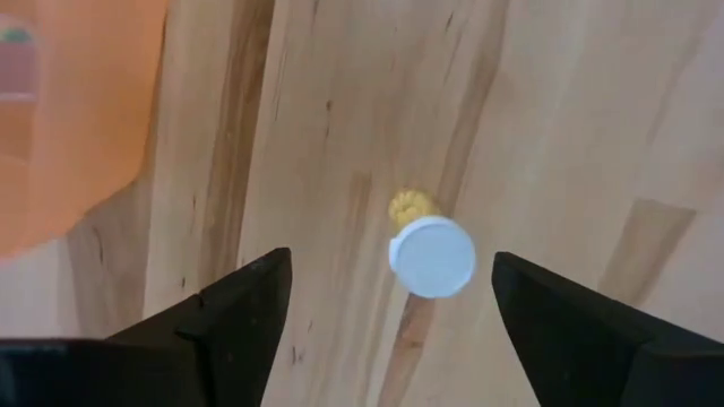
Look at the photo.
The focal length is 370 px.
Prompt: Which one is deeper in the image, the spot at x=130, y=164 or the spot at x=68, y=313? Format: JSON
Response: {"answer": "spot at x=68, y=313"}

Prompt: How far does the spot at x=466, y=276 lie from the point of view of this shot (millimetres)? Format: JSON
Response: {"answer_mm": 127}

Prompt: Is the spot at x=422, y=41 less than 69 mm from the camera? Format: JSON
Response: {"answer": false}

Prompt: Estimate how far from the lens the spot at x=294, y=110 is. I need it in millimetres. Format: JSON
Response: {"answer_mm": 173}

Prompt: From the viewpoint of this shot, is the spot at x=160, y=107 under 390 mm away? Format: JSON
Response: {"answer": true}

